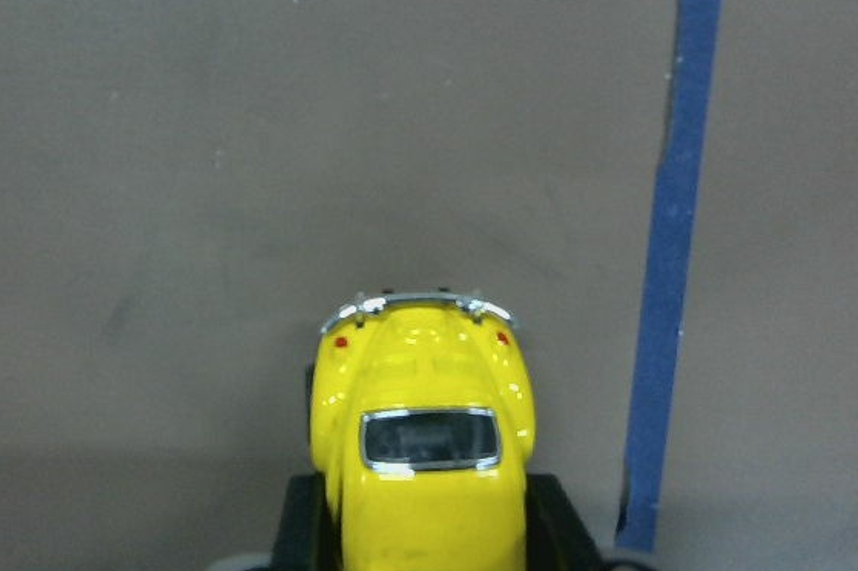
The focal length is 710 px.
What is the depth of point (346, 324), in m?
0.156
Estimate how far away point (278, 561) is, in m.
0.121
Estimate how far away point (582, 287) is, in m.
0.167
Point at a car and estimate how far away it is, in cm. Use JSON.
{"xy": [419, 401], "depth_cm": 13.6}
